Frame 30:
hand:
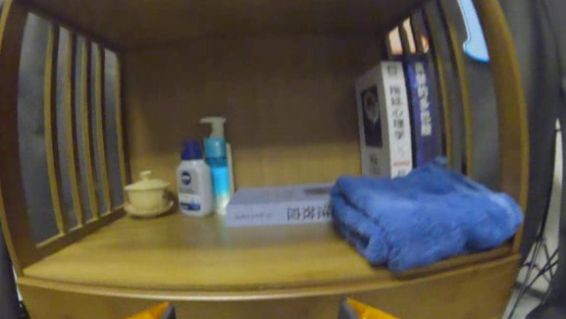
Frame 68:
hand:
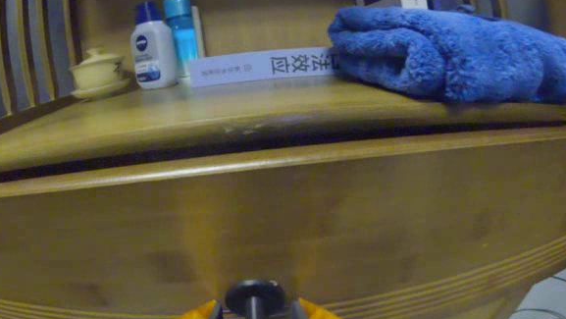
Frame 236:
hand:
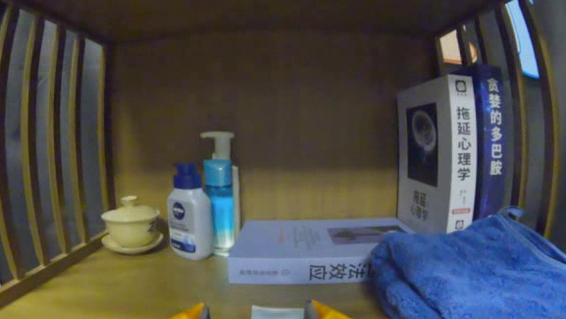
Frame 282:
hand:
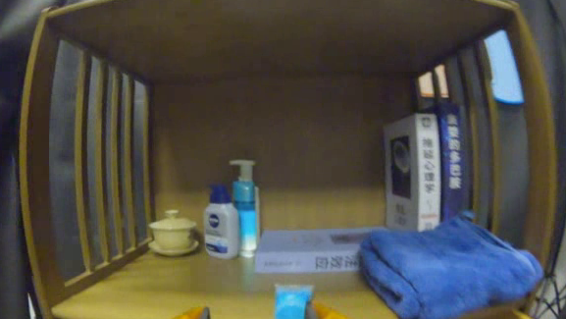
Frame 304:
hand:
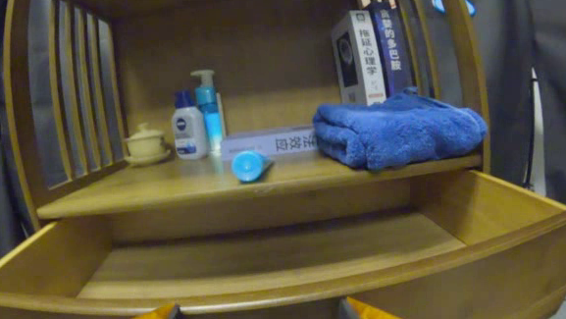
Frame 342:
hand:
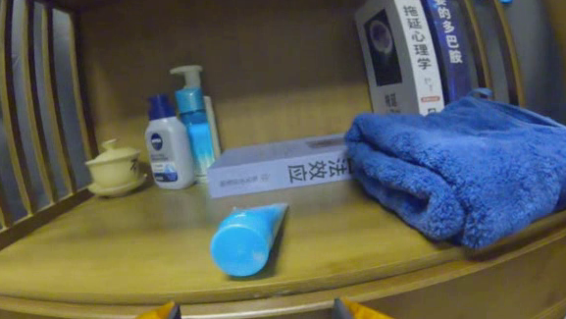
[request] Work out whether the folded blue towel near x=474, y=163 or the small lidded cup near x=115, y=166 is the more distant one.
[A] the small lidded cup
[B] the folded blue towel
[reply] [A] the small lidded cup
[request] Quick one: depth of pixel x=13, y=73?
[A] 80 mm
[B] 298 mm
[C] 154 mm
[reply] [B] 298 mm
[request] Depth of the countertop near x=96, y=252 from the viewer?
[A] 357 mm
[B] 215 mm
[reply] [B] 215 mm
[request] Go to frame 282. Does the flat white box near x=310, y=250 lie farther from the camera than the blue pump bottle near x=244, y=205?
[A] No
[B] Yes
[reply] [A] No
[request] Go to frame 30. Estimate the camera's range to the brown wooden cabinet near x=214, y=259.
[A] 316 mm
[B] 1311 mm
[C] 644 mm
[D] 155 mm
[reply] [A] 316 mm
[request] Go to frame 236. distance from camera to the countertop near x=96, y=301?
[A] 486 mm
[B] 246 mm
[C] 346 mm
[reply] [B] 246 mm
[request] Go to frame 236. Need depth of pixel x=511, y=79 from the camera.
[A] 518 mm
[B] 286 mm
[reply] [B] 286 mm
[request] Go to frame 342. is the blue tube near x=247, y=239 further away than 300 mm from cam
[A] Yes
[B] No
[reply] [B] No
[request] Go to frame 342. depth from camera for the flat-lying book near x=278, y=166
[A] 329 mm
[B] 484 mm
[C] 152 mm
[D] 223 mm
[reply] [A] 329 mm
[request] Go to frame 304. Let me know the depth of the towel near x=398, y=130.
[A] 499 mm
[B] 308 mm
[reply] [B] 308 mm
